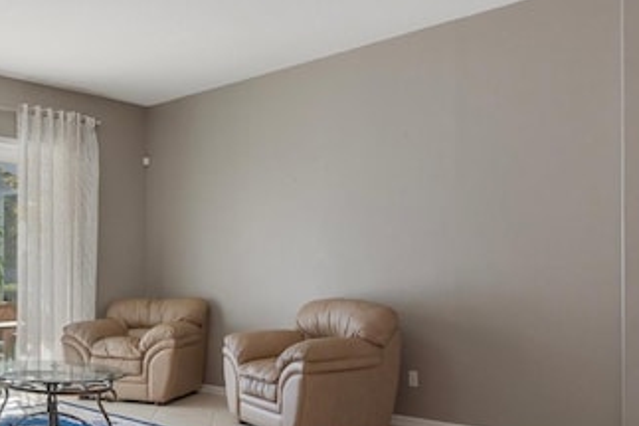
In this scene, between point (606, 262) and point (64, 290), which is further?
point (64, 290)

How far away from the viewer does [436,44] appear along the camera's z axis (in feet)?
16.9

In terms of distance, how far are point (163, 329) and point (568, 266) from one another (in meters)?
3.24

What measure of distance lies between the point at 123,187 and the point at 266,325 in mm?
2202

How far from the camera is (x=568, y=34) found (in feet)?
15.0

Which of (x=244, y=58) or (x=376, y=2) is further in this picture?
(x=244, y=58)

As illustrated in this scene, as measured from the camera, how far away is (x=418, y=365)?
5025 mm

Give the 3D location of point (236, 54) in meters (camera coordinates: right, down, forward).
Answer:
(-0.70, -1.29, 5.58)

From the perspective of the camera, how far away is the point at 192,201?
671 cm

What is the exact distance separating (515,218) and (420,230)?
701 mm

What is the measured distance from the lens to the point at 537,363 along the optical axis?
4.53 m

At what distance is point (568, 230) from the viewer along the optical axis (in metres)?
4.48

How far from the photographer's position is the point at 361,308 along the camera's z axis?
195 inches

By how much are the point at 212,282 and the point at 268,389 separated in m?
2.09

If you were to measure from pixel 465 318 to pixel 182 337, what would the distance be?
2447 mm

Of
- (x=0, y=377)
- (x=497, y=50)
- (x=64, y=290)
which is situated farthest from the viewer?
(x=64, y=290)

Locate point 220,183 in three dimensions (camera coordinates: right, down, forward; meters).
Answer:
(-0.97, -0.28, 6.49)

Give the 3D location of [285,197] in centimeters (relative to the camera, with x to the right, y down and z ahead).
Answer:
(-31, -13, 595)

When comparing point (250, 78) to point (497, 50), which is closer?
point (497, 50)

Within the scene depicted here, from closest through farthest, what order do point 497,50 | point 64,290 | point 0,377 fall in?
point 0,377 < point 497,50 < point 64,290

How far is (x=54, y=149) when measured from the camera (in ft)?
20.2

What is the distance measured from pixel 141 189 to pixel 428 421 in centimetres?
388

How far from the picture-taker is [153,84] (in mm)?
6352
